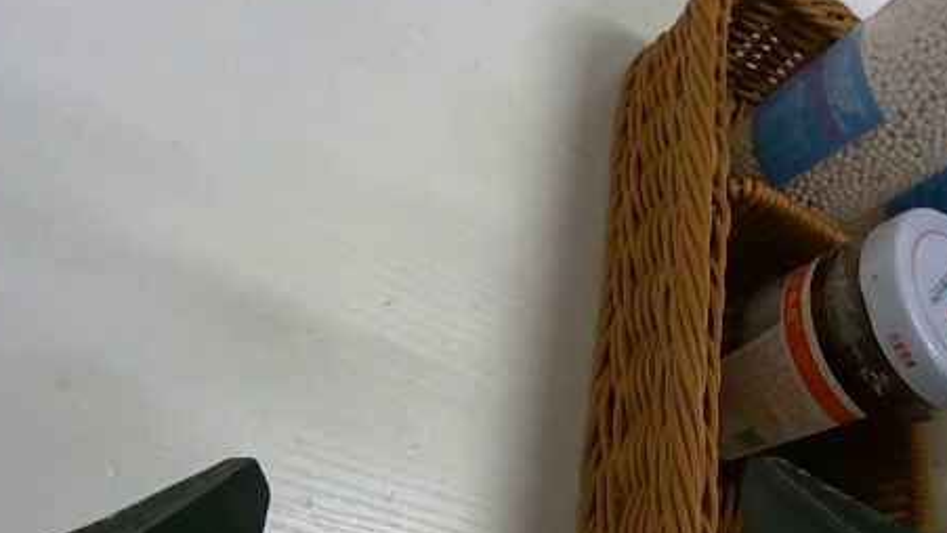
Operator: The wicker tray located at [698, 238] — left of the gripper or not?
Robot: No
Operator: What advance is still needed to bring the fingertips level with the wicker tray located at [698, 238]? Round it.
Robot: Approximately 0.11m
